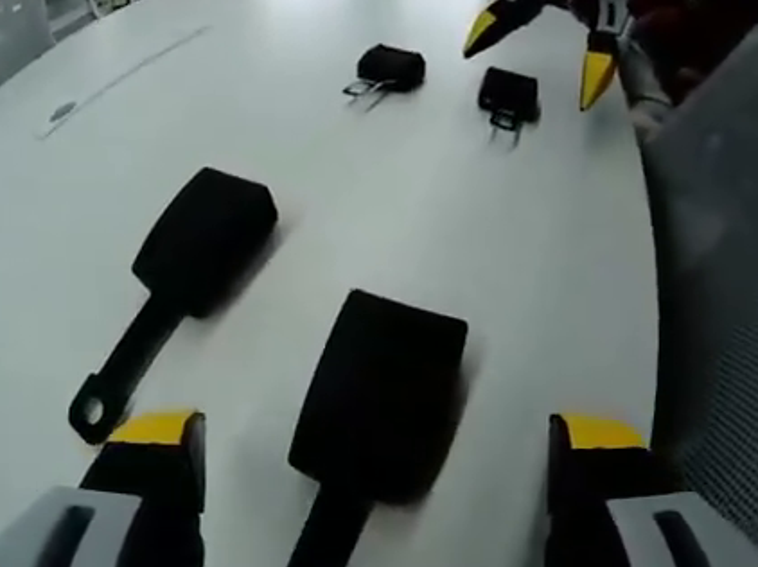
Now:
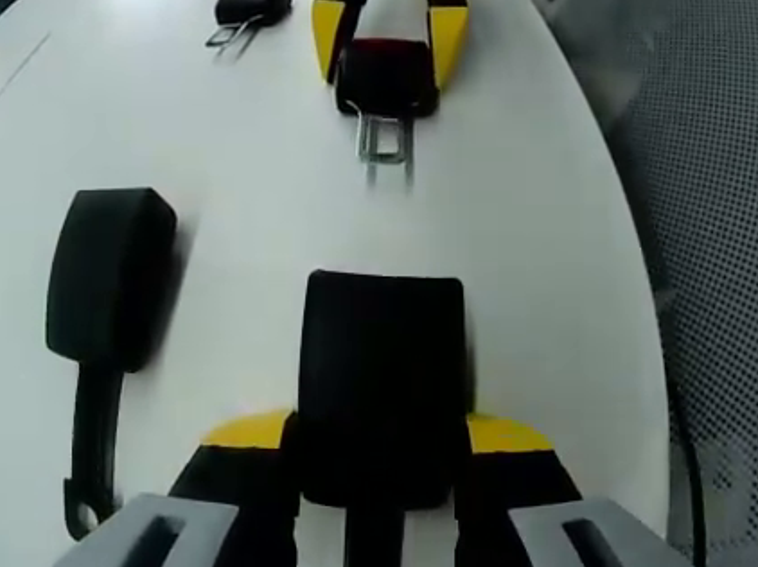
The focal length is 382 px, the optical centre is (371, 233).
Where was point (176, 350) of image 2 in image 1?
[237, 317]
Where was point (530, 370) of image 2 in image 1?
[525, 438]
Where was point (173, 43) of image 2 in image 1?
[317, 76]
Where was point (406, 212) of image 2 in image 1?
[467, 276]
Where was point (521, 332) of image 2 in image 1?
[528, 404]
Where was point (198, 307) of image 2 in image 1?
[269, 292]
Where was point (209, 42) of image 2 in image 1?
[346, 89]
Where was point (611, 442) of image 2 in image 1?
hidden
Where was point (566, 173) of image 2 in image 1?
[617, 284]
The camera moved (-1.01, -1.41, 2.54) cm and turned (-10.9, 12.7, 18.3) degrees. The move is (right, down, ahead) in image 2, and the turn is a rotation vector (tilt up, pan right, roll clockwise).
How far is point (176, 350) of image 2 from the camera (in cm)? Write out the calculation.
In image 1: (237, 317)
Lens distortion: too large to triangulate
Depth ≈ 13.2 cm
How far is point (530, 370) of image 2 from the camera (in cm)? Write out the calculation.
In image 1: (525, 438)
Lens distortion: too large to triangulate
Depth ≈ 13.0 cm
